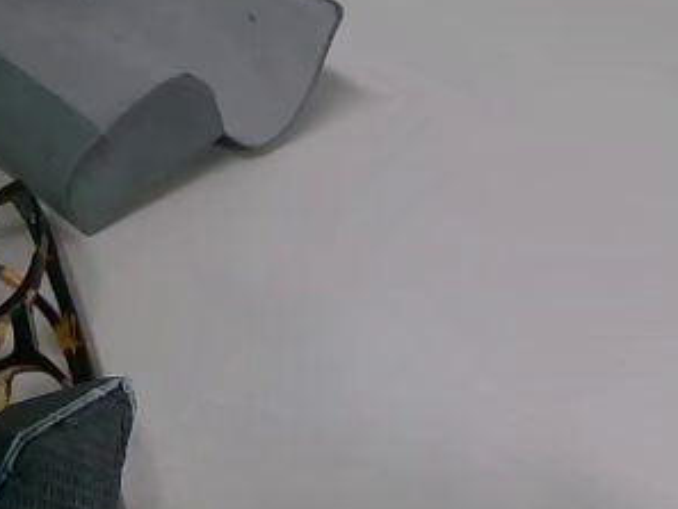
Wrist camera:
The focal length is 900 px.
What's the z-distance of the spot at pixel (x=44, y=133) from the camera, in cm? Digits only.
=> 25.7
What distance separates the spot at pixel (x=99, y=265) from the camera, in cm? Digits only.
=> 25.2
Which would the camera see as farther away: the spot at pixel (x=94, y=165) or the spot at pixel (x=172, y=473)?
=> spot at pixel (x=94, y=165)
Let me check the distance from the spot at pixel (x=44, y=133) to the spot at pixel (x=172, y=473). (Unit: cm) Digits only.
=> 11.1
